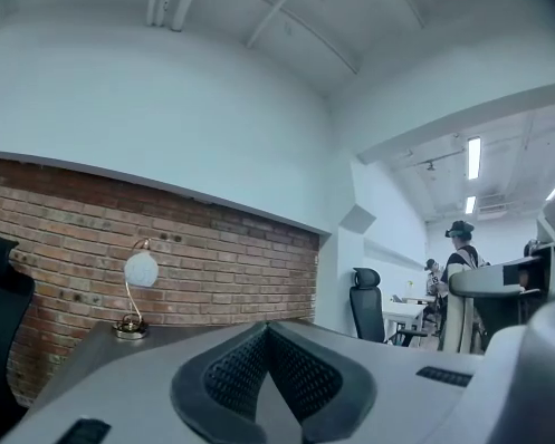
Please tell me the depth of pixel (323, 205) as seen from the camera. Give it in mm. Looks like 1320mm.
Say the depth of pixel (299, 131). Give it in mm. Estimated at 1344mm.
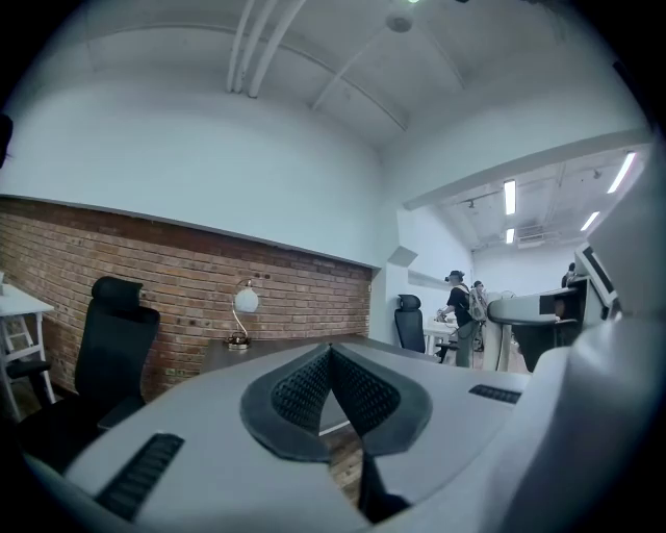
Please tell me the depth of pixel (393, 189) as seen from the camera. Give it in mm. Looks like 1655mm.
Say the depth of pixel (283, 246). Give it in mm. Estimated at 1064mm.
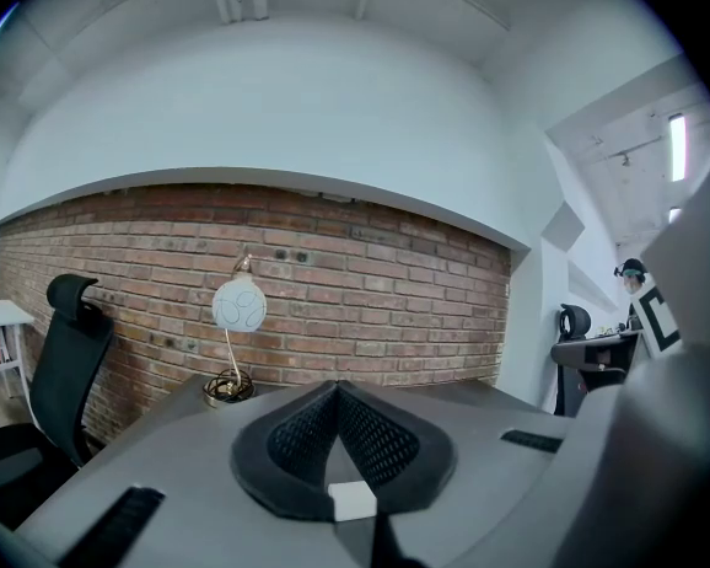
Please tell me the depth of pixel (289, 240) as seen from the camera. Give it in mm. Looks like 587mm.
Say the depth of pixel (274, 140). Give it in mm. Estimated at 455mm.
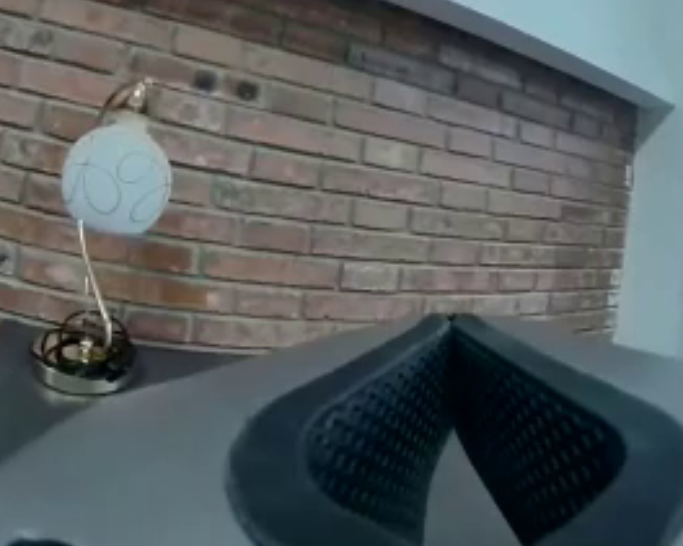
Please tell me the depth of pixel (298, 179) as seen from the camera. Give it in mm. Looks like 682mm.
Say the depth of pixel (86, 50). Give it in mm. Estimated at 539mm.
